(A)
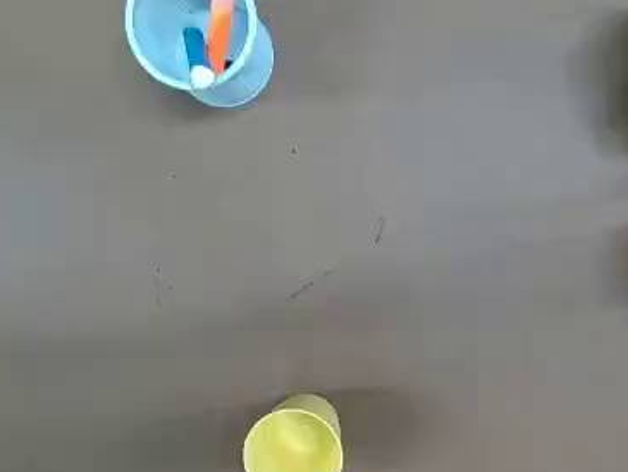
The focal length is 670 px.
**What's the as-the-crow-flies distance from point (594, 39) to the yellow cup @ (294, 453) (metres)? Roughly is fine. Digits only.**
0.42

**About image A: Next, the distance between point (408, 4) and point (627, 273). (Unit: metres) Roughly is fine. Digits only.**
0.29

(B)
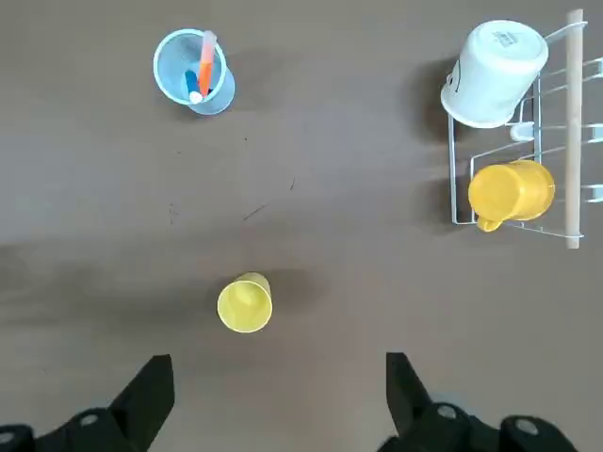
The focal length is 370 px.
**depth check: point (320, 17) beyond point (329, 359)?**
No

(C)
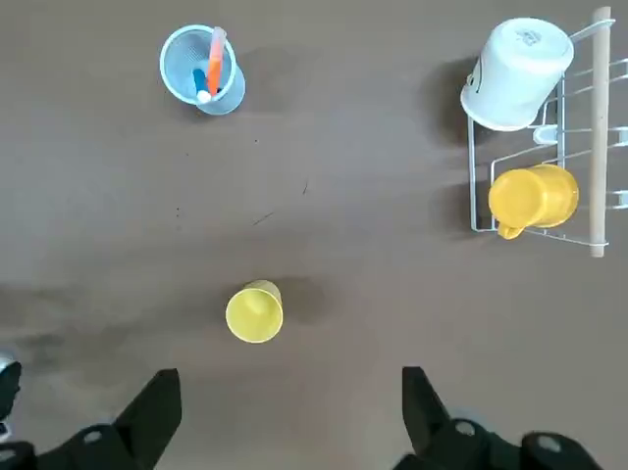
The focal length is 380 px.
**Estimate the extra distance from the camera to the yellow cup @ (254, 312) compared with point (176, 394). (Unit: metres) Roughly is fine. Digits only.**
0.43

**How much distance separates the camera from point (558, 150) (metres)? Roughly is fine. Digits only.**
0.55

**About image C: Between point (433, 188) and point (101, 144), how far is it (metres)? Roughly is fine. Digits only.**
0.49

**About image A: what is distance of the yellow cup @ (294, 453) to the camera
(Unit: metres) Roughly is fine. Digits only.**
0.56

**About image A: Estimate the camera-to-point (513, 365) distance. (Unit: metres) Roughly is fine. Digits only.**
0.55

